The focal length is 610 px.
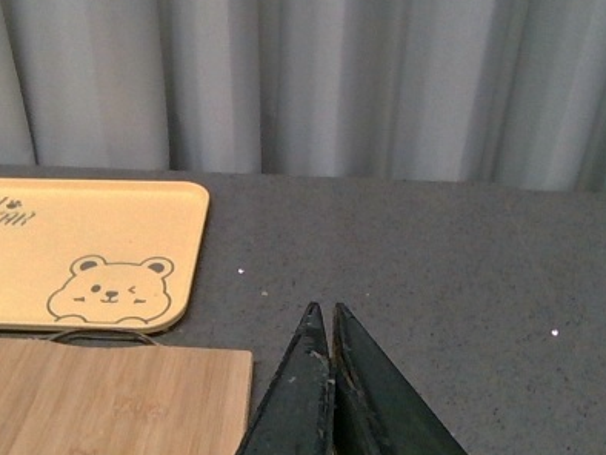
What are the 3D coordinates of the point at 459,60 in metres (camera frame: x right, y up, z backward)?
(0.165, 0.177, -0.650)

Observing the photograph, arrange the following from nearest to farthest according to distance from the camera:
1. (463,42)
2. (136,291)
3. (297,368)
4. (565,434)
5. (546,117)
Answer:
1. (297,368)
2. (565,434)
3. (136,291)
4. (463,42)
5. (546,117)

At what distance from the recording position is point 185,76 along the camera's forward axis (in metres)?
0.676

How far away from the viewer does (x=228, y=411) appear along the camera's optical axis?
420 millimetres

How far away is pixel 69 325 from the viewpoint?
0.485 metres

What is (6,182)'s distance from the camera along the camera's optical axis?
671 millimetres

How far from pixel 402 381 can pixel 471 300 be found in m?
0.486

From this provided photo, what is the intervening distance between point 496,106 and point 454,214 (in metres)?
0.140

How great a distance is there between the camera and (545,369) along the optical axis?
48.6 cm

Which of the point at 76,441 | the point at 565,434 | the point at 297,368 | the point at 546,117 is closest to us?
the point at 297,368

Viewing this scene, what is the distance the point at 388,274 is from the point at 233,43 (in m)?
0.289

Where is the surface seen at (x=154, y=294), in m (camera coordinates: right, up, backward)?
(-0.130, -0.058, -0.533)

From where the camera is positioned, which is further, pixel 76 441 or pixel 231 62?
pixel 231 62

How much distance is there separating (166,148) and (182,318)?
0.281 metres

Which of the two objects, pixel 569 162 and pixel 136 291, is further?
pixel 569 162

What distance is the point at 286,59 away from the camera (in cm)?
68.0

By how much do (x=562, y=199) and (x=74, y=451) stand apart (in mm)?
559

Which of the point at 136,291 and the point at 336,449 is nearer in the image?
the point at 336,449

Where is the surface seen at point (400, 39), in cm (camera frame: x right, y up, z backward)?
(10.7, 20.8, -67.1)

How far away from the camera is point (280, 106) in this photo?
0.714m

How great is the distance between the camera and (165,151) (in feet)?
2.386

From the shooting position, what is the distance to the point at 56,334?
1.599ft

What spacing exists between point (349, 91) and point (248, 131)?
126 mm
